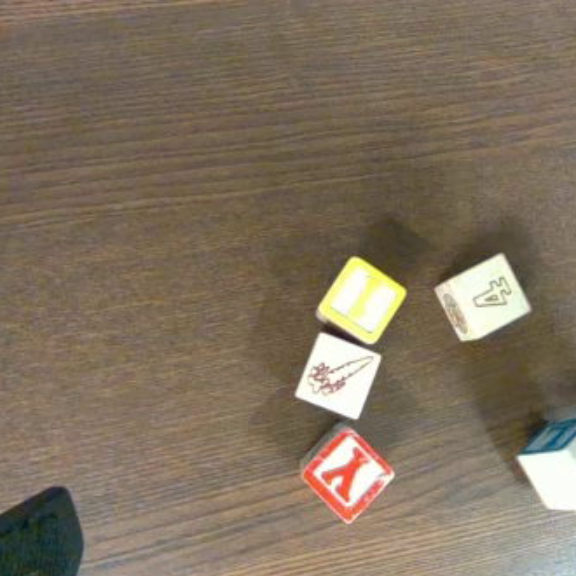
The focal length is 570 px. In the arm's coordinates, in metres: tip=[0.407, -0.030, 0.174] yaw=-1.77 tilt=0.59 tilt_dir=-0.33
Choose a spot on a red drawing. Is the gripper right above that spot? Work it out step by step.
Red drawing: at (322, 384)
Spot straight below the gripper: (326, 435)
Offset right in the picture: about -0.002 m
Offset up in the picture: about 0.022 m
Picture right, in the arm's axes = (cos(yaw), sin(yaw)) = (cos(-1.77), sin(-1.77)) = (-0.198, -0.980)
Picture up, in the arm's axes = (-sin(yaw), cos(yaw)) = (0.980, -0.198)
Move = offset right * picture right + offset up * picture up = -0.002 * (-0.198, -0.980) + 0.022 * (0.980, -0.198) = (0.022, -0.002) m
Target = tip + move = (0.407, -0.030) + (0.022, -0.002) = (0.429, -0.032) m
Length of the move = sqrt(0.022^2 + (-0.002)^2) = 0.022 m
Lined up (within 0.02 m)? 0.022 >= 0.02, so no
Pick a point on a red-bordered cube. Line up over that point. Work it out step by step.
Red-bordered cube: at (346, 472)
Spot straight below the gripper: (326, 435)
Offset right in the picture: about 0.009 m
Offset up in the picture: about -0.015 m
Picture right, in the arm's axes = (cos(yaw), sin(yaw)) = (cos(-1.77), sin(-1.77)) = (-0.198, -0.980)
Picture up, in the arm's axes = (-sin(yaw), cos(yaw)) = (0.980, -0.198)
Move = offset right * picture right + offset up * picture up = 0.009 * (-0.198, -0.980) + (-0.015) * (0.980, -0.198) = (-0.016, -0.006) m
Target = tip + move = (0.407, -0.030) + (-0.016, -0.006) = (0.391, -0.036) m
Length of the move = sqrt((-0.016)^2 + (-0.006)^2) = 0.017 m
Lined up already (within 0.02 m)? 0.017 < 0.02, so yes
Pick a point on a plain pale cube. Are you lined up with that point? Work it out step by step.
Plain pale cube: at (482, 297)
Spot straight below the gripper: (326, 435)
Offset right in the picture: about 0.070 m
Offset up in the picture: about 0.063 m
Picture right, in the arm's axes = (cos(yaw), sin(yaw)) = (cos(-1.77), sin(-1.77)) = (-0.198, -0.980)
Picture up, in the arm's axes = (-sin(yaw), cos(yaw)) = (0.980, -0.198)
Move = offset right * picture right + offset up * picture up = 0.070 * (-0.198, -0.980) + 0.063 * (0.980, -0.198) = (0.048, -0.081) m
Target = tip + move = (0.407, -0.030) + (0.048, -0.081) = (0.455, -0.111) m
Length of the move = sqrt(0.048^2 + (-0.081)^2) = 0.094 m
Lined up (within 0.02 m)? 0.094 >= 0.02, so no
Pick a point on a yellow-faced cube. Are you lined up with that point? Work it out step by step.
Yellow-faced cube: at (362, 302)
Spot straight below the gripper: (326, 435)
Offset right in the picture: about 0.015 m
Offset up in the picture: about 0.059 m
Picture right, in the arm's axes = (cos(yaw), sin(yaw)) = (cos(-1.77), sin(-1.77)) = (-0.198, -0.980)
Picture up, in the arm's axes = (-sin(yaw), cos(yaw)) = (0.980, -0.198)
Move = offset right * picture right + offset up * picture up = 0.015 * (-0.198, -0.980) + 0.059 * (0.980, -0.198) = (0.055, -0.026) m
Target = tip + move = (0.407, -0.030) + (0.055, -0.026) = (0.462, -0.056) m
Length of the move = sqrt(0.055^2 + (-0.026)^2) = 0.061 m
Lined up (within 0.02 m)? 0.061 >= 0.02, so no
